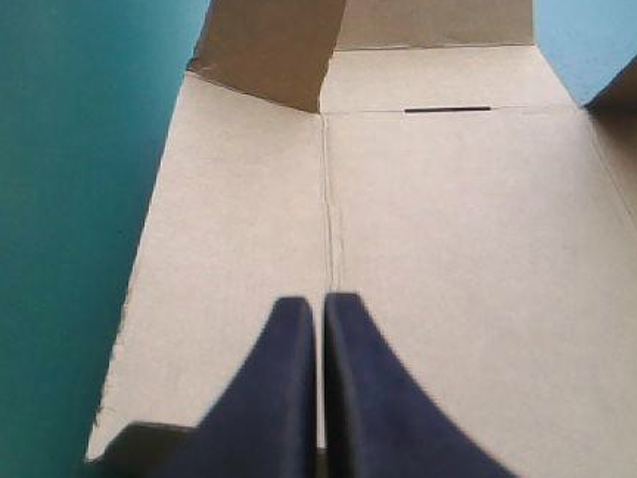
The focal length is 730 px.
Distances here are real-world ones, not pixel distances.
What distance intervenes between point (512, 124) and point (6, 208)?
30.5 cm

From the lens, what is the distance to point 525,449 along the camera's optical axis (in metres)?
0.274

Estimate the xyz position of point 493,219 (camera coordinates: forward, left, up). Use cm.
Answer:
(36.3, -8.6, 1.0)

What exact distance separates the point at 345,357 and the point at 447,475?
0.090 ft

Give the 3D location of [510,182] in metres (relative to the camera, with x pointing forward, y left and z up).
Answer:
(0.386, -0.102, 0.030)

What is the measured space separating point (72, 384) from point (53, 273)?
0.077 meters

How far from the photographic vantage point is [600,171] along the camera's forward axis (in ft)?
1.305

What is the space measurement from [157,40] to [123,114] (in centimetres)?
11.7

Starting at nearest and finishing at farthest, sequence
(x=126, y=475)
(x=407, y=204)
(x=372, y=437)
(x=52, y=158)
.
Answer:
(x=372, y=437) → (x=126, y=475) → (x=407, y=204) → (x=52, y=158)

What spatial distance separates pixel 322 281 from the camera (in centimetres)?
32.0

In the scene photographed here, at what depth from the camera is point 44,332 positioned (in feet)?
1.203

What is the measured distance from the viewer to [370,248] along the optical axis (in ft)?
1.114

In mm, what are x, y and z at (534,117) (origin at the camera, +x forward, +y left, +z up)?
(436, -130, 73)

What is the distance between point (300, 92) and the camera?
16.23 inches

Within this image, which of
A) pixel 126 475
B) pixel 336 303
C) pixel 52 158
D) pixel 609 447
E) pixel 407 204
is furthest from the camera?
pixel 52 158

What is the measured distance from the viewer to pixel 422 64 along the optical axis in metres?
0.481

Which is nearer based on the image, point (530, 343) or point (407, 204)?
point (530, 343)

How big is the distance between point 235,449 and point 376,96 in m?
0.382

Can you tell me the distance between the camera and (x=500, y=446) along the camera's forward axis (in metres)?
0.275

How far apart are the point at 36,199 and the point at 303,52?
0.187 metres

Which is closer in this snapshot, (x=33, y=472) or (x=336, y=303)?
(x=336, y=303)

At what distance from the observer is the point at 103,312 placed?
0.377 metres

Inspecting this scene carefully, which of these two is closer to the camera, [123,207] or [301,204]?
[301,204]
